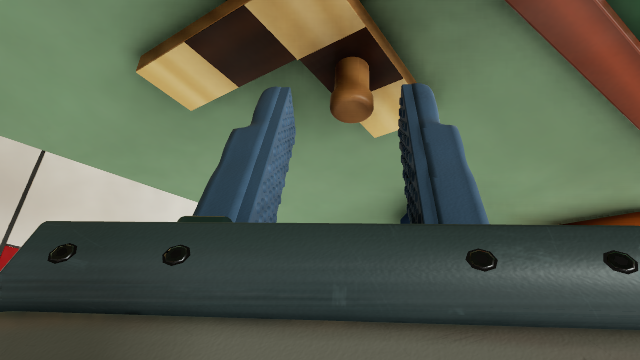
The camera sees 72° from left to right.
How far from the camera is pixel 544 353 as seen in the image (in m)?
0.06

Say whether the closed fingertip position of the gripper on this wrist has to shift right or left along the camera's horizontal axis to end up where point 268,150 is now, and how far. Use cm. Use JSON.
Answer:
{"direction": "left", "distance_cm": 2.4}

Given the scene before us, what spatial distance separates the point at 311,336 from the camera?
2.37 inches

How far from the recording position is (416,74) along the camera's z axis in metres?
0.18

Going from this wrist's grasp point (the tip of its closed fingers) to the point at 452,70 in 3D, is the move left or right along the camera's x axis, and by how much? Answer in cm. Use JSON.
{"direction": "right", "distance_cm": 4.5}

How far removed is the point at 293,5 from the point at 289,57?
0.02m

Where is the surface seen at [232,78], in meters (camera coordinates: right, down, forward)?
(-0.035, -0.041, 0.177)

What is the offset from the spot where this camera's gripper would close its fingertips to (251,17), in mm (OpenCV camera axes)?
(-33, -30, -11)

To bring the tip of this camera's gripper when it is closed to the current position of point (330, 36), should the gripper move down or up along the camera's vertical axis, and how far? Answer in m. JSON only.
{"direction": "up", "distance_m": 0.025}

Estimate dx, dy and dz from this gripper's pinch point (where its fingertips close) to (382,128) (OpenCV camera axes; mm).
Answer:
(19, 2, 40)

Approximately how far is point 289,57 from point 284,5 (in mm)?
23

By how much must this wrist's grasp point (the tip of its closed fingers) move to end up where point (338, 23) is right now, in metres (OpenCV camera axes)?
(-0.003, -0.028, -0.010)

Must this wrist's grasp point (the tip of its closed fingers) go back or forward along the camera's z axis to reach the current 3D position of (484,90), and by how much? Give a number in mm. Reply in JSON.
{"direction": "forward", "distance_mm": 28}

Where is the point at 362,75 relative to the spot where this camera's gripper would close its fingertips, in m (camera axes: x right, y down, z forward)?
(0.006, -0.012, -0.001)

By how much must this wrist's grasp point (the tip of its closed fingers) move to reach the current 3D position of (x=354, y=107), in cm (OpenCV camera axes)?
(0.3, 0.0, -0.5)

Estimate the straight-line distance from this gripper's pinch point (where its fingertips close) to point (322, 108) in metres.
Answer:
0.04

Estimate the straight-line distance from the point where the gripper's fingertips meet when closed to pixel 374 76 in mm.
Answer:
22

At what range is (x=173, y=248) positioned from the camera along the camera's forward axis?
0.250ft

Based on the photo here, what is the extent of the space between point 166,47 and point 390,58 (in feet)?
0.28

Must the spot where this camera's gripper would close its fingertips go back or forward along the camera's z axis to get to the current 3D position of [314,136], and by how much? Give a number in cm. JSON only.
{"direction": "forward", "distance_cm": 6.3}
